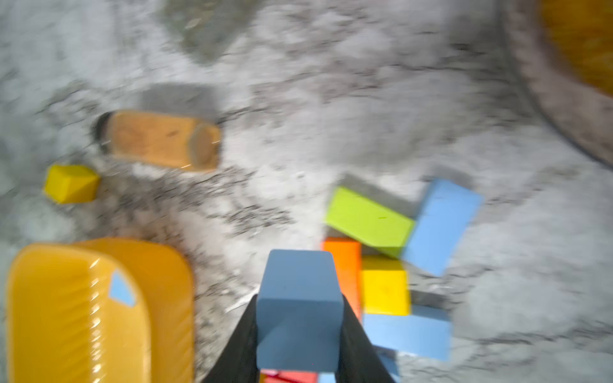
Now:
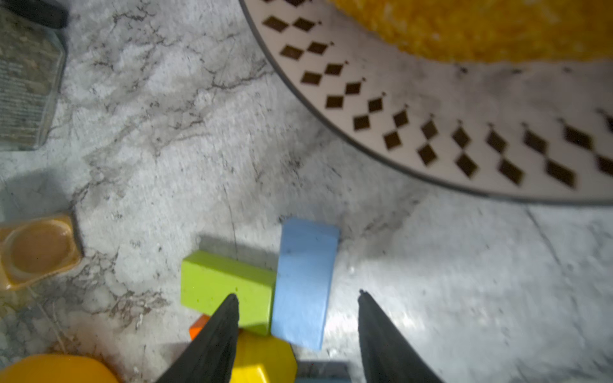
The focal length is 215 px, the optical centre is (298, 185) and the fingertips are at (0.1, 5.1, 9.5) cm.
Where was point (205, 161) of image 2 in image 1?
[370, 118]
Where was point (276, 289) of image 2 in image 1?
[418, 224]
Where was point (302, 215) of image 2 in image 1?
[442, 178]
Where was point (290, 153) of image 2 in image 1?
[447, 131]
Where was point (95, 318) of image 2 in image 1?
[208, 221]
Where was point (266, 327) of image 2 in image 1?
[398, 251]
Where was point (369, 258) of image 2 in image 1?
[486, 222]
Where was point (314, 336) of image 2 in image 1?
[439, 265]
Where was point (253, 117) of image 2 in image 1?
[425, 96]
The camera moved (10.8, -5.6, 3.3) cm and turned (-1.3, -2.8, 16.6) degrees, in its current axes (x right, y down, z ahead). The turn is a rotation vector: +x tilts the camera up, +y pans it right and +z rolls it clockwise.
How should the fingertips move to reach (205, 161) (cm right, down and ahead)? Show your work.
Match in image 1: (370, 118)
Lens distortion: small
Corrected for the turn = (370, 118) rotated by (1.3, 2.8, -16.6) degrees = (359, 92)
Parallax in x = 359 − 205 = 154 px
Pixels from centre = 359 − 298 = 61 px
Depth = (focal length × move right − pixels from centre × move ahead) ÷ parallax = (215 × 10.8 − 61 × 3.3) ÷ 154 = (2322 − 201.3) ÷ 154 = 2120.7 ÷ 154 = 13.8 cm
Right of the camera = (x − centre x) × depth ÷ focal length = (205 − 298) × 13.8 ÷ 215 = -6.0 cm
Down from the camera = (y − centre y) × depth ÷ focal length = (161 − 185) × 13.8 ÷ 215 = -1.5 cm
Offset = (right, down, depth) − fingertips = (-6.0, -1.5, 13.8) − (0.1, 5.1, 9.5) = (-6.1, -6.6, 4.3) cm
Between the fingers? no
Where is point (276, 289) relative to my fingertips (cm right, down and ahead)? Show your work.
Match in image 1: (418, 224)
Lens distortion: small
Corrected for the turn = (418, 224) rotated by (1.3, 2.8, -16.6) degrees = (437, 182)
Parallax in x = 437 − 276 = 161 px
Pixels from centre = 437 − 298 = 139 px
Depth = (focal length × move right − pixels from centre × move ahead) ÷ parallax = (215 × 10.8 − 139 × 3.3) ÷ 161 = (2322 − 458.7) ÷ 161 = 1863.3 ÷ 161 = 11.6 cm
Right of the camera ≈ -1.2 cm
Down from the camera ≈ 5.2 cm
Offset = (right, down, depth) − fingertips = (-1.2, 5.2, 11.6) − (0.1, 5.1, 9.5) = (-1.3, 0.1, 2.1) cm
Between the fingers? no
